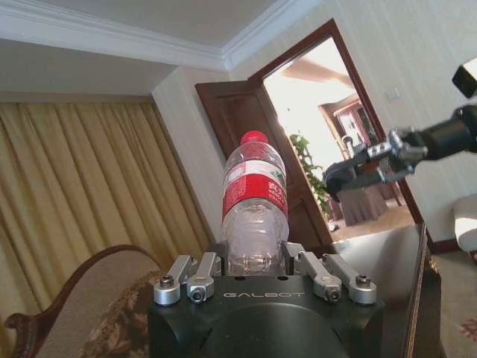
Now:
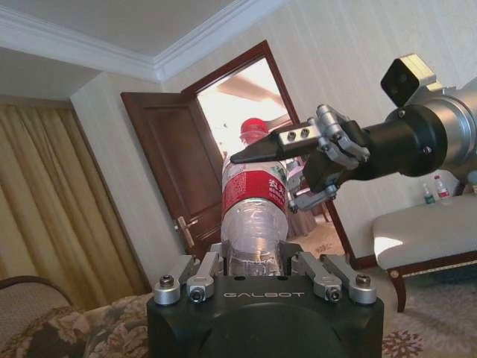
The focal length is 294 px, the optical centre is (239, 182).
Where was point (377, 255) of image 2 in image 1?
[458, 237]
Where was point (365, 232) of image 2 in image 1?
[444, 214]
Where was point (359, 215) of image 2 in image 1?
[437, 197]
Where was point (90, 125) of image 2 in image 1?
[169, 116]
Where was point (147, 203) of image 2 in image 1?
[220, 185]
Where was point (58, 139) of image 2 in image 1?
[142, 130]
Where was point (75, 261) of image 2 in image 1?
[160, 236]
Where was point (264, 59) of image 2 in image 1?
[330, 38]
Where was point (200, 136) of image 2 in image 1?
[267, 121]
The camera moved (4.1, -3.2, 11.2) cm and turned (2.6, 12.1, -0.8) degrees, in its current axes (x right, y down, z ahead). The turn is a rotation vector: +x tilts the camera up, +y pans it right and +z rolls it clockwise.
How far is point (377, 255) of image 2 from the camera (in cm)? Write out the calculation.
In image 1: (458, 237)
Lens distortion: small
Corrected for the turn = (458, 237) rotated by (-2.6, -12.1, 0.8) degrees = (374, 246)
Parallax in y = 246 − 255 = -9 px, too small to triangulate
Depth ≈ 173.9 cm
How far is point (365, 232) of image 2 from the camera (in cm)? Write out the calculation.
In image 1: (444, 214)
Lens distortion: small
Corrected for the turn = (444, 214) rotated by (-2.6, -12.1, 0.8) degrees = (363, 225)
Parallax in y = 225 − 232 = -7 px, too small to triangulate
Depth ≈ 240.4 cm
